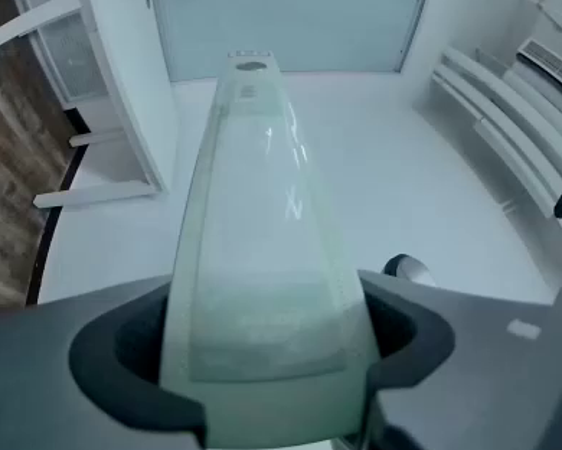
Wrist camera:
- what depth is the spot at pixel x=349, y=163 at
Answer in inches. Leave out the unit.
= 44.3
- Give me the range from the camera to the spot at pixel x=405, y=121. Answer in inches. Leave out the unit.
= 54.7
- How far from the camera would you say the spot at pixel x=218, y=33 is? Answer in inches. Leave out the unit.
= 31.3
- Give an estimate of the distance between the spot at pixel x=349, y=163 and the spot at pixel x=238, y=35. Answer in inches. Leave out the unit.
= 36.3
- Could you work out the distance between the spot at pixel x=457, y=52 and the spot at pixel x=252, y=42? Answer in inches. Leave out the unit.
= 59.0
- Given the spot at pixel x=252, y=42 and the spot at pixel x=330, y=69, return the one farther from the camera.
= spot at pixel x=330, y=69
